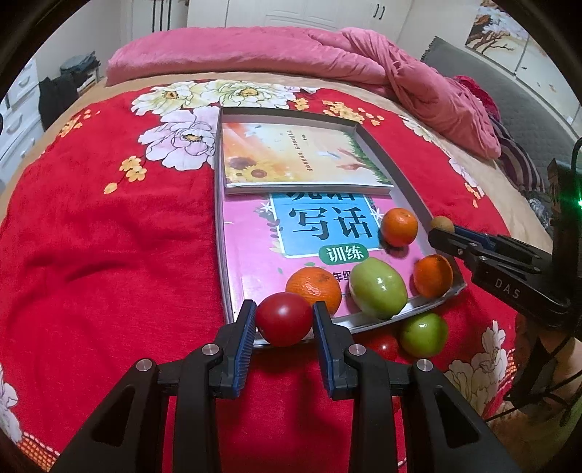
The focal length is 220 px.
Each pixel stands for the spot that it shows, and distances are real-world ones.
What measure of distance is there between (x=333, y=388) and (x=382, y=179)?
0.856 feet

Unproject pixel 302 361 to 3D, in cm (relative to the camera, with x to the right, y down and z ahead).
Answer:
(1.1, 7.9, 14.4)

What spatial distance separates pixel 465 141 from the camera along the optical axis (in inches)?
20.77

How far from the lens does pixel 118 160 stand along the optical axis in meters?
0.197

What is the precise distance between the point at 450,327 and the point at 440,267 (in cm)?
7.6

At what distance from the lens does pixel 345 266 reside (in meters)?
0.192

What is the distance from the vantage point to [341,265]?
0.192 m

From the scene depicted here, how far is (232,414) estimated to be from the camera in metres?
0.114

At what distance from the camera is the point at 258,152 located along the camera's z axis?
0.798 ft

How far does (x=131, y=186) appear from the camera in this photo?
0.183 meters

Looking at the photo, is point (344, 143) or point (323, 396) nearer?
point (323, 396)

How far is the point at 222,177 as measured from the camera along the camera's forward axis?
0.666ft

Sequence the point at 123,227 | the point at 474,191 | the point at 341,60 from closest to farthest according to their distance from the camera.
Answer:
the point at 123,227, the point at 474,191, the point at 341,60

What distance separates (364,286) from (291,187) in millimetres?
122

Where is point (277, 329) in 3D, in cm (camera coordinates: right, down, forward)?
(-0.4, 4.0, 10.6)

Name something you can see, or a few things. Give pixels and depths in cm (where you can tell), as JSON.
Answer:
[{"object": "pink book", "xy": [255, 247], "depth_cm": 18.5}, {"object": "rumpled pink quilt", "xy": [327, 51]}, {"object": "sunflower-cover book", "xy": [298, 160], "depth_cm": 24.9}, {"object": "red tomato", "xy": [284, 318], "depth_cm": 10.7}, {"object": "green fruit", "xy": [378, 286], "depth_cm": 14.9}, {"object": "grey tray", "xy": [405, 184], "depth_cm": 25.3}]

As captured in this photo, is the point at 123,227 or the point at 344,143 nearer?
the point at 123,227

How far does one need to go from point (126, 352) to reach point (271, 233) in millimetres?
155
